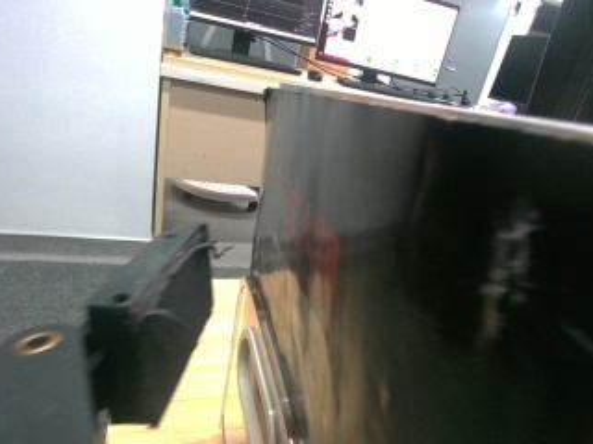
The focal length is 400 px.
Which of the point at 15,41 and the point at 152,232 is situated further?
the point at 152,232

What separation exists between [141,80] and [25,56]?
1.029 feet

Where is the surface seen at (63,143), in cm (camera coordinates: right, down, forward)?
(-74.8, -25.4, 133.0)

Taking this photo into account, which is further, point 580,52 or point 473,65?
point 473,65

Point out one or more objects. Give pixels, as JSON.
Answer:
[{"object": "dark glossy cover", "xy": [480, 278]}]

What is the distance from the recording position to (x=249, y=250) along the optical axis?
1729 millimetres

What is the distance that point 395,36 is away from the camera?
1780mm

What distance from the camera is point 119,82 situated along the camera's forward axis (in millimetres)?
1288

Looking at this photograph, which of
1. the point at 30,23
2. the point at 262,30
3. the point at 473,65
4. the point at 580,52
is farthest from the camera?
the point at 473,65

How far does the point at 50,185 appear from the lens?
54.28 inches

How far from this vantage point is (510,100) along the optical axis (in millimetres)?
1923

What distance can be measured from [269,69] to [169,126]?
47.0 cm

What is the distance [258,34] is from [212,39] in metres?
0.228

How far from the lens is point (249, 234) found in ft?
6.129

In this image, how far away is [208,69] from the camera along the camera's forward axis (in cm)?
134.9

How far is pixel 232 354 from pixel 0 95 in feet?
4.215

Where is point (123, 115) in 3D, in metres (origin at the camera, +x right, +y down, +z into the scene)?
(-0.561, -0.347, 1.334)

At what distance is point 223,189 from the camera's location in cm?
201.0
